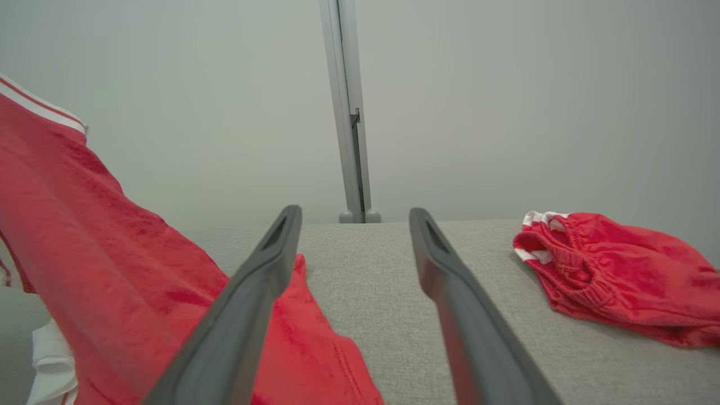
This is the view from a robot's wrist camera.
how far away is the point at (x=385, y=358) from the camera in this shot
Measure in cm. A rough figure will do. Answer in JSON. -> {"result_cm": 21}
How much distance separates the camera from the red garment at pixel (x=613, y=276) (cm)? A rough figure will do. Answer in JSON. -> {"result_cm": 23}
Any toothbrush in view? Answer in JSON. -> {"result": false}
